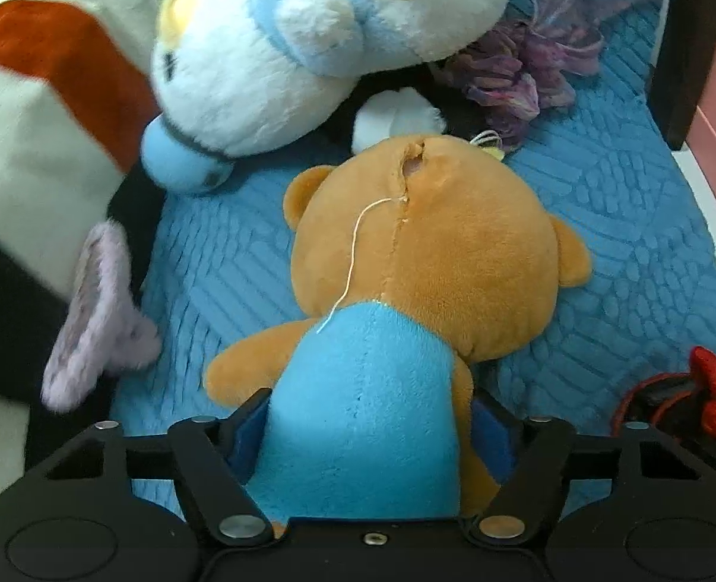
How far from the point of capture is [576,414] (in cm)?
18.9

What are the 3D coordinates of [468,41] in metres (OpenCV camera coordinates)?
(0.054, -0.123, 0.188)

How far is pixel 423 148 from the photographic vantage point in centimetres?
15.5

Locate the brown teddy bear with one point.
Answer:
(424, 249)

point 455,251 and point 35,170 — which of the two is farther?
point 35,170

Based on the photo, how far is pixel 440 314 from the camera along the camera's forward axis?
143 millimetres

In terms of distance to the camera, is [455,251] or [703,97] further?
[703,97]

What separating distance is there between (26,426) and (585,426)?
10.93 inches

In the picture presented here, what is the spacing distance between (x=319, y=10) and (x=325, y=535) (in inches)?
7.11

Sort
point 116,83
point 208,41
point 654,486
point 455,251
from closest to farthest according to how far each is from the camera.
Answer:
point 654,486 → point 455,251 → point 208,41 → point 116,83

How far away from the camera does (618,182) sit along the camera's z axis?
24.8 centimetres

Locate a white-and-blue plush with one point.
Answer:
(317, 35)

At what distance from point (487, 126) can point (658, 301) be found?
0.479 feet

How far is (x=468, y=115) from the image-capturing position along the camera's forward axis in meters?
0.245

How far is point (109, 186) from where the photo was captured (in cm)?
27.5

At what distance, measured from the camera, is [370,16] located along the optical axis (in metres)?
0.166

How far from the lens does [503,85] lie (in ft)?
0.754

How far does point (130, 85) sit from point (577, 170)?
13.29 inches

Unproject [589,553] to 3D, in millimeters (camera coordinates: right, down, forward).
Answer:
(32, 37, 48)

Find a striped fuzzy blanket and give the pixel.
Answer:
(3, 113)
